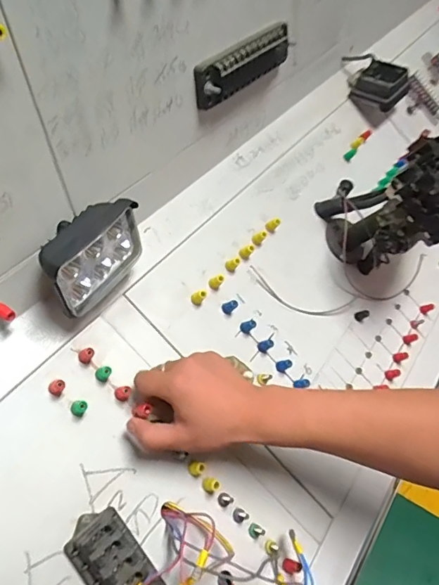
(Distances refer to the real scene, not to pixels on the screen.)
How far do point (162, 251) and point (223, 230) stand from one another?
0.096 meters

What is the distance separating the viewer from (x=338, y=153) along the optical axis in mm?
798

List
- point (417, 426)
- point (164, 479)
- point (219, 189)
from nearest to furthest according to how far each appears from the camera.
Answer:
point (417, 426)
point (164, 479)
point (219, 189)

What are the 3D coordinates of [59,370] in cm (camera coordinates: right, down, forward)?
(-15.6, 7.6, 45.8)

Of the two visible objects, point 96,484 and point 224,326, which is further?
point 224,326

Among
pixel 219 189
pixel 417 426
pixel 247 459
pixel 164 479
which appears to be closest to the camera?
pixel 417 426

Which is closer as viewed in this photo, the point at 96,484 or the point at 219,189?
the point at 96,484

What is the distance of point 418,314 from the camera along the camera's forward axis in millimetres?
746

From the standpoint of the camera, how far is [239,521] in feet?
1.617

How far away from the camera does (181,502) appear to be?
1.557 feet

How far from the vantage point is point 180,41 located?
49.9 centimetres

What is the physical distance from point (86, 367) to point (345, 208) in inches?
16.68

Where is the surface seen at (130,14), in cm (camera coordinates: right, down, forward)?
(-8.2, -25.8, 43.4)

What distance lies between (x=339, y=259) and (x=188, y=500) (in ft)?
1.319

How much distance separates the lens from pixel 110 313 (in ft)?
1.643

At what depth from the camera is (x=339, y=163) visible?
0.787m

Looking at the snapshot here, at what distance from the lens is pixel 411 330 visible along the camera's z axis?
0.719 metres

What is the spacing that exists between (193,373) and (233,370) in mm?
50

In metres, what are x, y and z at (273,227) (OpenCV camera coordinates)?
(0.073, -0.088, 0.633)

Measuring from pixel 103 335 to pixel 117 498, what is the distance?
160 mm

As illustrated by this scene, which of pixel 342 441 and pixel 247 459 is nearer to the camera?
pixel 342 441

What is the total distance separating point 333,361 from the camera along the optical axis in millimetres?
626

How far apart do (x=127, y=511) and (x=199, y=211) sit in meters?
0.351
